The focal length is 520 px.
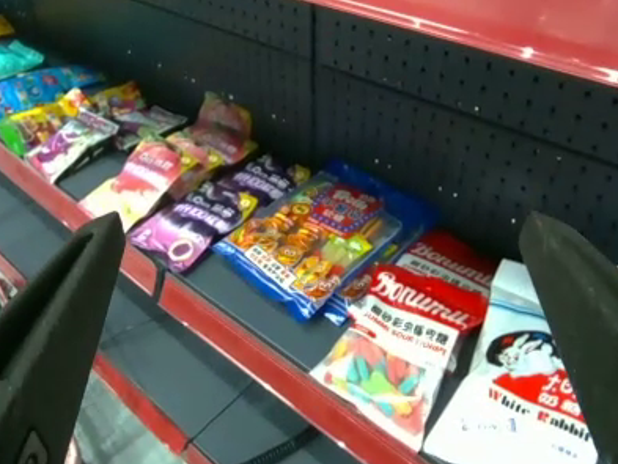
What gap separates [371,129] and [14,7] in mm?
975

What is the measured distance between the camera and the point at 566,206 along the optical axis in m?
0.575

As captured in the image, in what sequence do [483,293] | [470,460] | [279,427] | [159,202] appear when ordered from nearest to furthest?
1. [470,460]
2. [483,293]
3. [159,202]
4. [279,427]

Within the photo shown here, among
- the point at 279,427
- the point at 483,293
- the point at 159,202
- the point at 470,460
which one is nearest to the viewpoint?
the point at 470,460

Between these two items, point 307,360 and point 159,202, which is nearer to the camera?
point 307,360

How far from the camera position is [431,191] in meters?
0.677

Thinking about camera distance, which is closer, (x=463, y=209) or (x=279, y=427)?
(x=463, y=209)

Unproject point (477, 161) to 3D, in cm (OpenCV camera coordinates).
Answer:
(19.3, -8.0, 60.9)

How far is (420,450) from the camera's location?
47.9cm

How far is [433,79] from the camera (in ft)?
1.912

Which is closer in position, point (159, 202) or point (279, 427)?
point (159, 202)

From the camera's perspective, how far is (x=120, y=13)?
89.8 centimetres

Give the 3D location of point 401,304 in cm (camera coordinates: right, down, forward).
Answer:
(9.7, 7.7, 54.9)

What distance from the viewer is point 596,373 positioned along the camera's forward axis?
9.8 centimetres

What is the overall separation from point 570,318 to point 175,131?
2.811 ft

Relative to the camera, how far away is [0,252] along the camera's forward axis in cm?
118.1

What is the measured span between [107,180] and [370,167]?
401 millimetres

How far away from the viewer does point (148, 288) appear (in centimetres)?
65.6

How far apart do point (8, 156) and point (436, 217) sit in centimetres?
67.9

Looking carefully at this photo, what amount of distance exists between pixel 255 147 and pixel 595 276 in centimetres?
74.8

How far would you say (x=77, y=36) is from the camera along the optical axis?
3.429 feet

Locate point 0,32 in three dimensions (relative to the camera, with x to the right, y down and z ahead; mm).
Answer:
(-720, -467, 1184)

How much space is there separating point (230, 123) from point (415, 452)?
58.2cm
